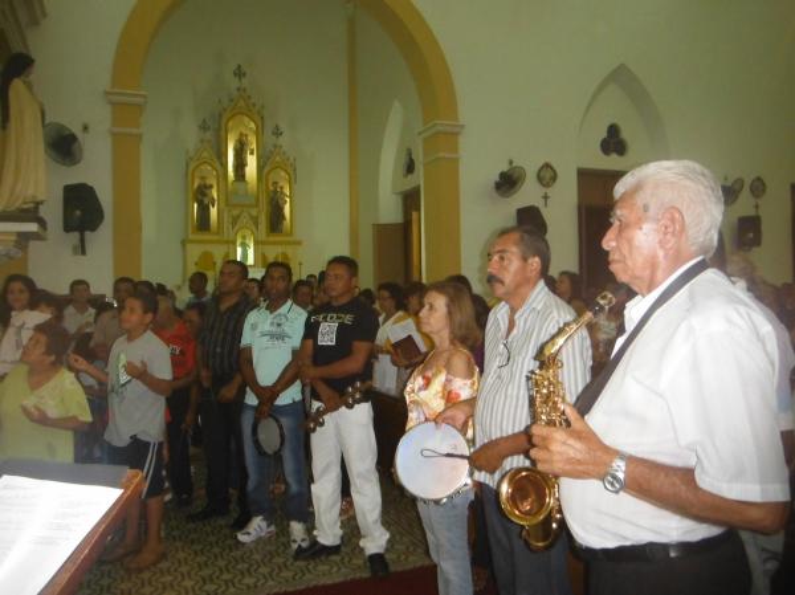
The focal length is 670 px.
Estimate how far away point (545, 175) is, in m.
8.328
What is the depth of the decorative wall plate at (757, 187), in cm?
961.7
